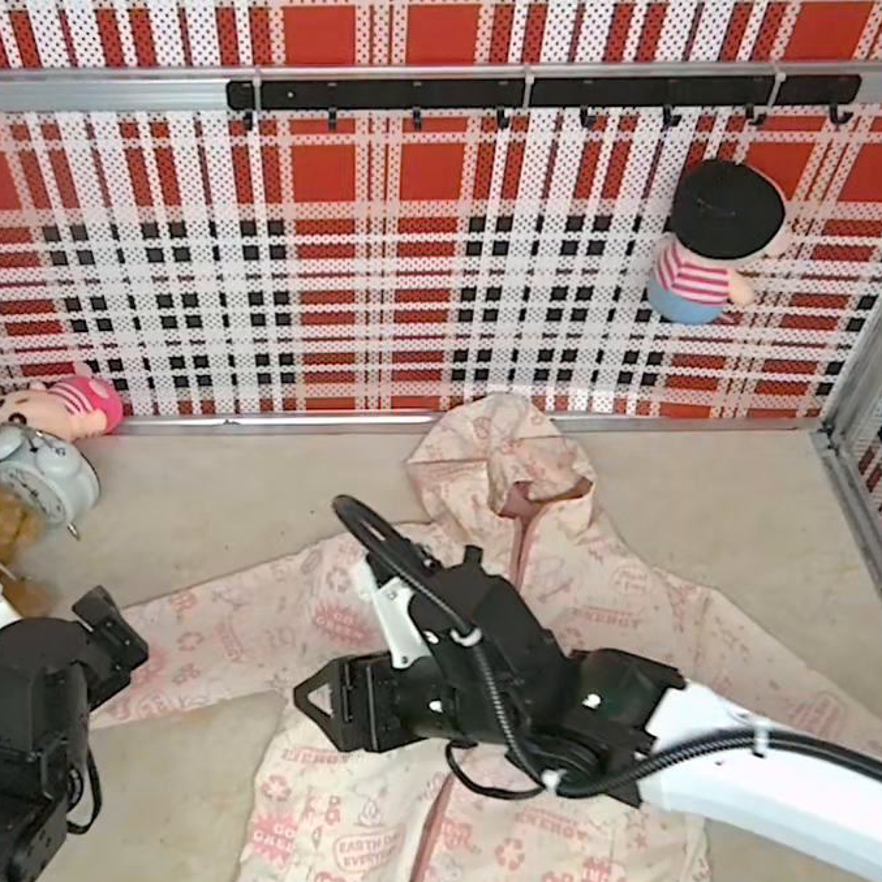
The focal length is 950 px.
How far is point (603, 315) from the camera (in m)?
1.182
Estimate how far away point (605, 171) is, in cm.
101.5
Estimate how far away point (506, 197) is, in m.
1.041
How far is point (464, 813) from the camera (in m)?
0.901
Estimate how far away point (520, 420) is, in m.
1.203
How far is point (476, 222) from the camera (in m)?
1.066
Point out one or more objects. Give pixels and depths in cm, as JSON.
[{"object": "black-haired striped doll", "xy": [723, 213], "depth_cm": 94.2}, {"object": "pink plush doll", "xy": [73, 408], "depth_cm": 117.7}]
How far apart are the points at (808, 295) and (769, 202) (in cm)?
23.9
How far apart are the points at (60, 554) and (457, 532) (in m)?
0.459
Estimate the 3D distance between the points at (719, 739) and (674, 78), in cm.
67.0
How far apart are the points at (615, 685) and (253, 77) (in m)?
0.658
